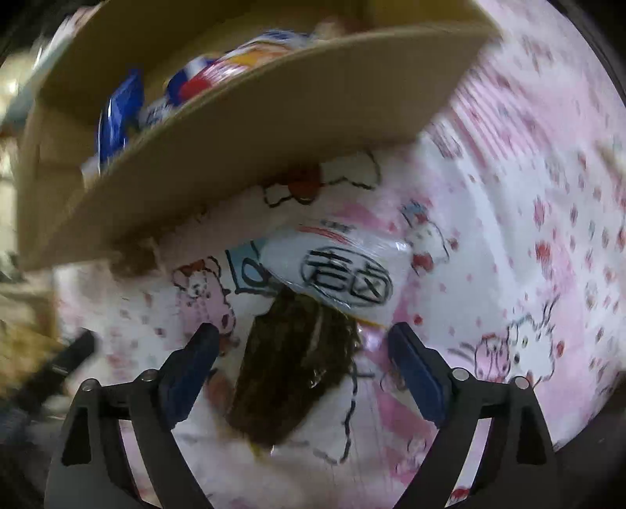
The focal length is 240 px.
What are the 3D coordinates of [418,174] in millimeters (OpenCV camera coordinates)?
(60, -45, 109)

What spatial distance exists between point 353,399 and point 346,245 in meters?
0.073

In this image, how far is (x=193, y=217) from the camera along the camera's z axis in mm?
137

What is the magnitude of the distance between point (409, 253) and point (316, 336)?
57 millimetres

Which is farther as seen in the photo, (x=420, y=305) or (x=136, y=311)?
(x=136, y=311)

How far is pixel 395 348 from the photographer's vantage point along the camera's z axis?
0.094m

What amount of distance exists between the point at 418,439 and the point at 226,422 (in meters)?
0.107

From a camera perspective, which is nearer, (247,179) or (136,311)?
(247,179)

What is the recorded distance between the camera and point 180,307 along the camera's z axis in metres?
0.133

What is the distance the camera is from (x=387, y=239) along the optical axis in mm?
105

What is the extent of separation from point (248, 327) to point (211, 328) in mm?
23

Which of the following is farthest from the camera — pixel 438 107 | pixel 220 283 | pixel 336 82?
pixel 220 283

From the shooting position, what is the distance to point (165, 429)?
45 mm

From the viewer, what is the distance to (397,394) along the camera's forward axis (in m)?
0.096

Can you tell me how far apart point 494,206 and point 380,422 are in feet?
0.407

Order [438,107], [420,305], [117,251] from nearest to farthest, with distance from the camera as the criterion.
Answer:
[438,107] < [420,305] < [117,251]

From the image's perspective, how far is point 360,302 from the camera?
100mm

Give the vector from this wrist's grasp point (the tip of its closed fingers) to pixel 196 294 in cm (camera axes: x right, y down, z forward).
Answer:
(-6.4, -1.7, 0.1)

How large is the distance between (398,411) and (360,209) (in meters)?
0.102

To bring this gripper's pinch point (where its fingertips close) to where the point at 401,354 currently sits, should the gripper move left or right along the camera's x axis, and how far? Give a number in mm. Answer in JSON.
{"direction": "right", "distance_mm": 39}

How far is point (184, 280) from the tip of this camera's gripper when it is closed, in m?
0.078

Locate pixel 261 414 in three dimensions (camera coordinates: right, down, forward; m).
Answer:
(-0.022, 0.081, 0.108)

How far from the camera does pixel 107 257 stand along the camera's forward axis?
0.158 meters

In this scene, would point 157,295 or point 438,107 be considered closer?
point 438,107

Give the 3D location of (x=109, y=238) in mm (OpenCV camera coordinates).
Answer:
(-125, -14, 119)

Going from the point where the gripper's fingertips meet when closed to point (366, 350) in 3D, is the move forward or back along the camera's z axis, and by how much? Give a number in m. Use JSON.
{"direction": "back", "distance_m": 0.027}

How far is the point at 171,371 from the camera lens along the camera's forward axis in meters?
0.070
